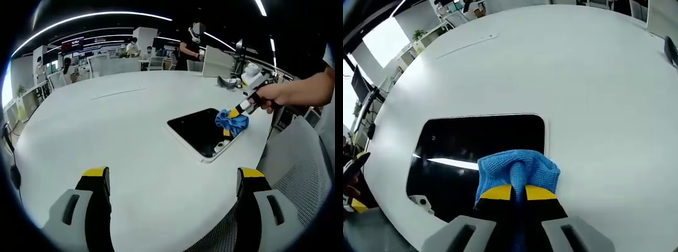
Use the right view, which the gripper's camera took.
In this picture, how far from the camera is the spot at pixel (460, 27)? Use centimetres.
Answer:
~72.1 cm
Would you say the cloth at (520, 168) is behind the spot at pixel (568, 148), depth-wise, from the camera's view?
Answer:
no
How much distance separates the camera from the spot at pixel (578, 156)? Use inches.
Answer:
~5.2 in
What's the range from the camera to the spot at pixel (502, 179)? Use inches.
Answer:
~4.4 in
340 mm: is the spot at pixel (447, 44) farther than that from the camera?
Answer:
yes
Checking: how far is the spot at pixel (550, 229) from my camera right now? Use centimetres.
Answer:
~5.0 cm
